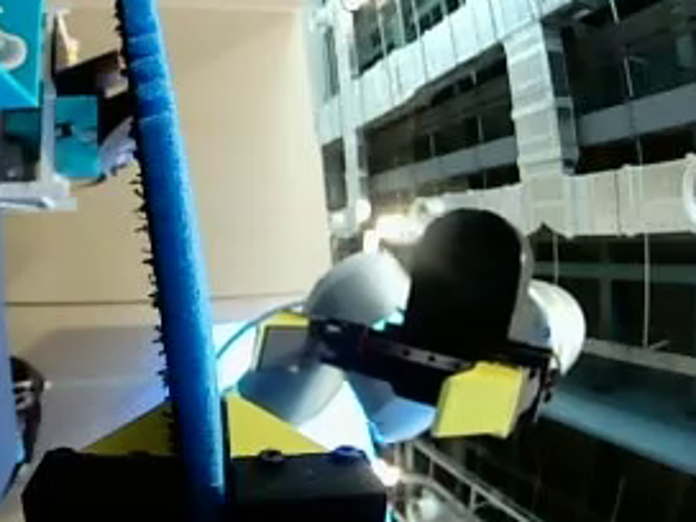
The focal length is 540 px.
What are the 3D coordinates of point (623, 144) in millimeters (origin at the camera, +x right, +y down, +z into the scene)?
(2795, -1020, 4819)

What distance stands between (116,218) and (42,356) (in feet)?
2.341

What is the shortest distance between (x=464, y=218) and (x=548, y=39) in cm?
543.3

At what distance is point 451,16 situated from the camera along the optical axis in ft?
18.928

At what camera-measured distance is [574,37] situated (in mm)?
4915

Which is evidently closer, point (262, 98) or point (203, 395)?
point (203, 395)

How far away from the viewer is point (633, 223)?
4368mm

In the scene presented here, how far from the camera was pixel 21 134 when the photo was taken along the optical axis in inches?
66.91

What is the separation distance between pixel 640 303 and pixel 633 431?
1215mm

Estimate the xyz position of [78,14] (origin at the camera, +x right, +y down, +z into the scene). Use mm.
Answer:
(-1297, -1219, 2227)

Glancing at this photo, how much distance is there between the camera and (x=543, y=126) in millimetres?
5083

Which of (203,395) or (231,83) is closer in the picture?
(203,395)

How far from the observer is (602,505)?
500.2 cm

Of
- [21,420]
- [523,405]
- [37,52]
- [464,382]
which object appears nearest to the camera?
[464,382]

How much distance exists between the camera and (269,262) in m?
2.492

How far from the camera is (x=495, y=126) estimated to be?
593.9 centimetres

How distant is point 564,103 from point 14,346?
16.535 feet
